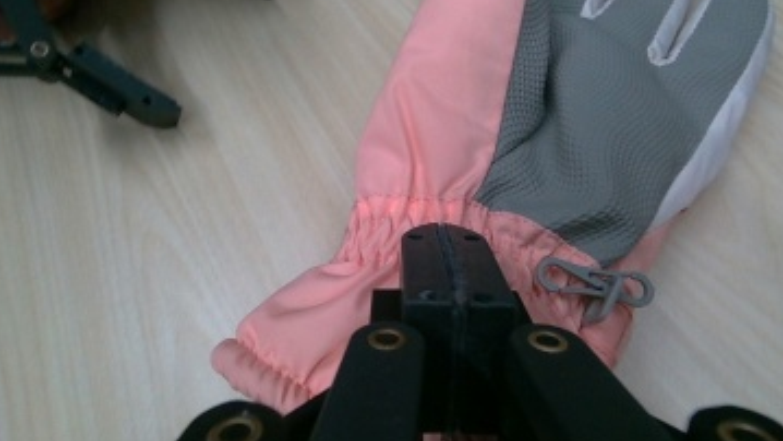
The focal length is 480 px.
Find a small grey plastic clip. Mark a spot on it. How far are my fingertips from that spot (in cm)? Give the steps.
Where the fingertips would meet: at (429, 254), depth ≈ 11.2 cm
Small grey plastic clip: at (603, 282), depth ≈ 11.7 cm
Forward = object depth - fingertip depth = 11.7 - 11.2 = 0.5 cm
Right of the fingertips ≈ 4.3 cm
Down from the fingertips ≈ 0.7 cm
Straight-line distance = √(forward² + right² + down²) = √(0.5² + 4.3² + 0.7²) = 4.4 cm
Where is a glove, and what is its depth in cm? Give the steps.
Position in the image: (561, 105)
Opposite edges: (372, 114), (638, 269)
Apparent span = √((638 - 372)² + (269 - 114)²) = 308 px
True span ≈ 9.5 cm
Depth = focal length · true span / apparent span = 480 · 9.5 / 308 = 14.8 cm
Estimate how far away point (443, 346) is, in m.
0.078
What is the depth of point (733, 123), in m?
0.146
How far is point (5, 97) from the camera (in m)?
0.240
